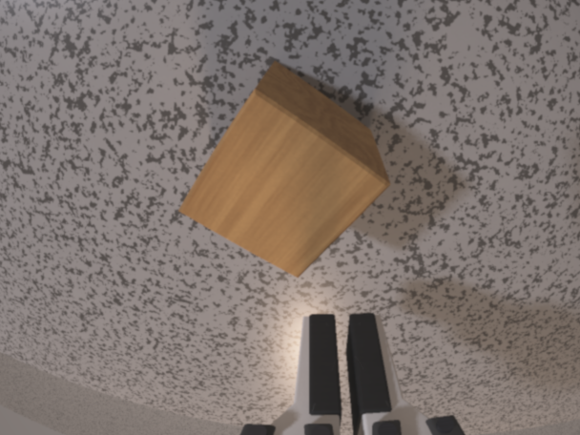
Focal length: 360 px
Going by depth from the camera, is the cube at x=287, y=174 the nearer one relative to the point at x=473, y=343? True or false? true
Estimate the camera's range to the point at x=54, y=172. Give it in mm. 135 mm
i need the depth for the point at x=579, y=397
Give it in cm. 24.6 cm
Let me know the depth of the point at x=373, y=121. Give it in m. 0.115 m
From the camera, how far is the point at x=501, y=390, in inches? 8.7 in
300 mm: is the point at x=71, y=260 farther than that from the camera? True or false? false
